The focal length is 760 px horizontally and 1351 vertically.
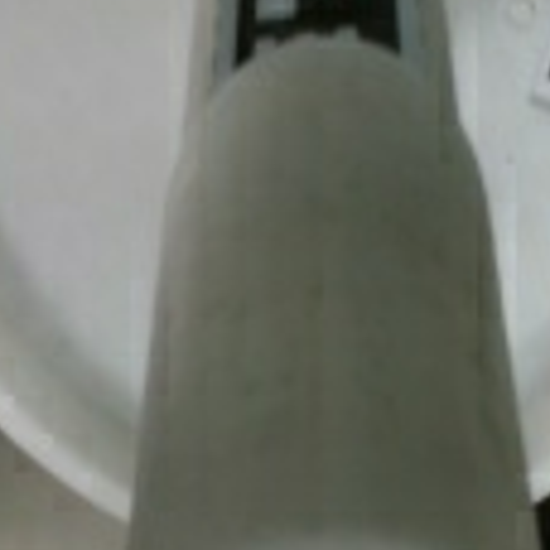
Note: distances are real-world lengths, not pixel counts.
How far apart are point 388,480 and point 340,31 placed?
0.042m

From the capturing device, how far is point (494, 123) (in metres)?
0.162

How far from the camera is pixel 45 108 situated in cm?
16.0

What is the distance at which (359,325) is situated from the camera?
0.068m

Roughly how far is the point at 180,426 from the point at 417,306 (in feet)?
0.075

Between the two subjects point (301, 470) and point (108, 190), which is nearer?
point (301, 470)

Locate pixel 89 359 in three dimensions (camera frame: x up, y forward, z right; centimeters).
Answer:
(-1.2, 18.5, -4.5)

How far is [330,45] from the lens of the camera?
8.5 centimetres

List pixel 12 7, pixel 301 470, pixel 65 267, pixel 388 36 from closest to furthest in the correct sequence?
pixel 301 470 → pixel 388 36 → pixel 12 7 → pixel 65 267

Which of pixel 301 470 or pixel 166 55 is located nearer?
pixel 301 470

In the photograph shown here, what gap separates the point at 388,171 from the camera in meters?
0.078

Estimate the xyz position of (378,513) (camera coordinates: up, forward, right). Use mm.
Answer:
(-11, 60, 8)

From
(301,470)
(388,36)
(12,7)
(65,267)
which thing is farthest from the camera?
(65,267)

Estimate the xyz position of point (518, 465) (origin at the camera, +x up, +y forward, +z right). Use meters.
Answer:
(-0.010, 0.073, 0.023)

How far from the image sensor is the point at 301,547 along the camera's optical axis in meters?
0.060

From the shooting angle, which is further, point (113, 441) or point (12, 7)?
point (113, 441)

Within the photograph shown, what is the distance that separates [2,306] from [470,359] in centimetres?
13.1

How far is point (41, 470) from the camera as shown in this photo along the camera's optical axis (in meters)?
0.191

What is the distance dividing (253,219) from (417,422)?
0.021m

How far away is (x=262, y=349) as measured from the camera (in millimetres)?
68

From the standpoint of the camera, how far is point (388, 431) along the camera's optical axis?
0.209ft

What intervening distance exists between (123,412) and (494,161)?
0.311 feet

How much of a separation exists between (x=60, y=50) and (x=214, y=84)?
73mm
